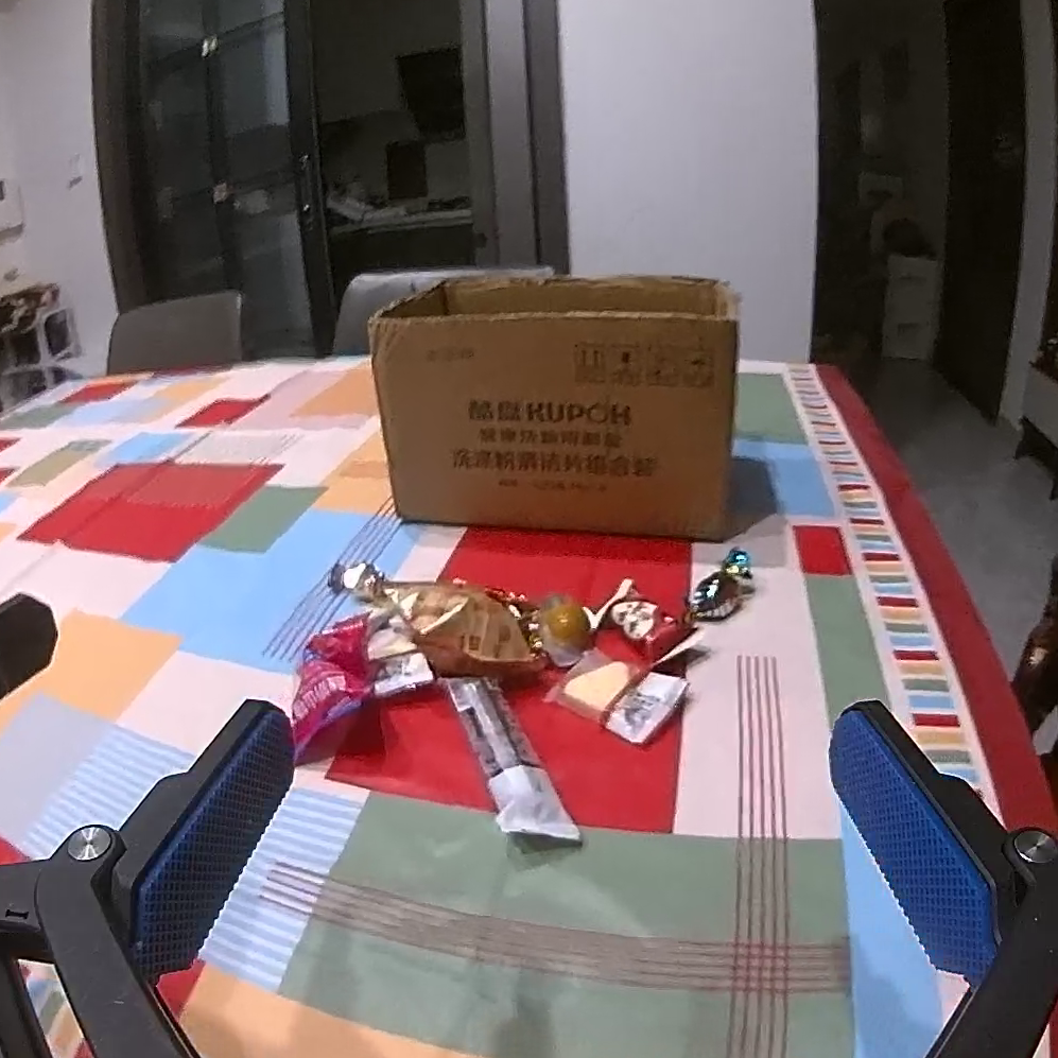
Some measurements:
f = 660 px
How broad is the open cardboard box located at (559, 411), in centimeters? It's about 23.1cm across.
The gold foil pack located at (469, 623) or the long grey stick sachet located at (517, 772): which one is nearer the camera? Pretty sure it's the long grey stick sachet.
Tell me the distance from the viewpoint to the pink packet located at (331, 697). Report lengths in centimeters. It's about 27.9cm away.
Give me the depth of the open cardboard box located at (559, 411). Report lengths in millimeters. About 403mm from the camera.
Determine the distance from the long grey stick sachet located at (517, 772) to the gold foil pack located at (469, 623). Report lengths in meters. They're about 0.084m apart.
